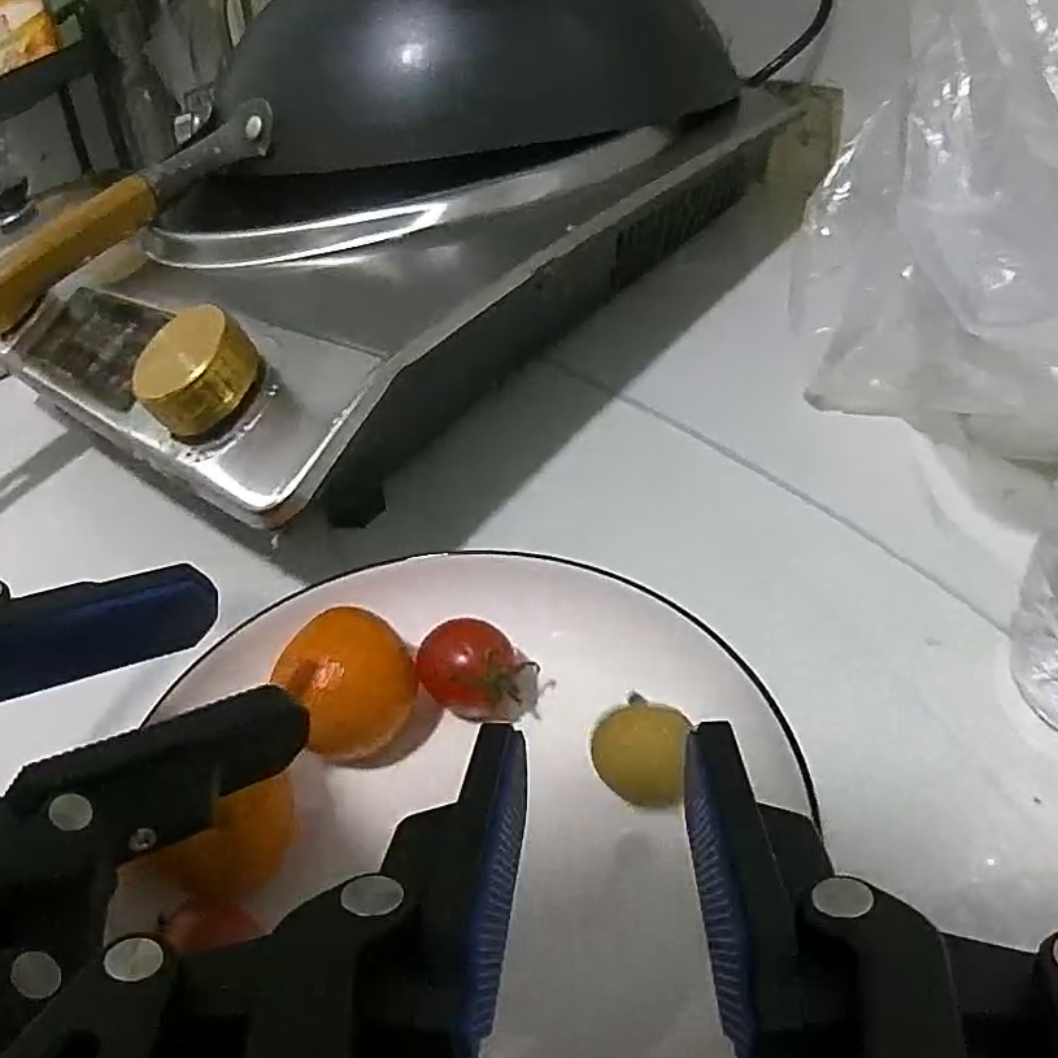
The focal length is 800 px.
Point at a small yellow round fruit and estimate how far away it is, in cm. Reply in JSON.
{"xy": [639, 743], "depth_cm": 17.8}
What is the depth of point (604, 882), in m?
0.178
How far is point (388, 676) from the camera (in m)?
0.194
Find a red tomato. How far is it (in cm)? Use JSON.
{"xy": [473, 673], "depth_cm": 20.1}
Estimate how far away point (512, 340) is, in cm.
29.8
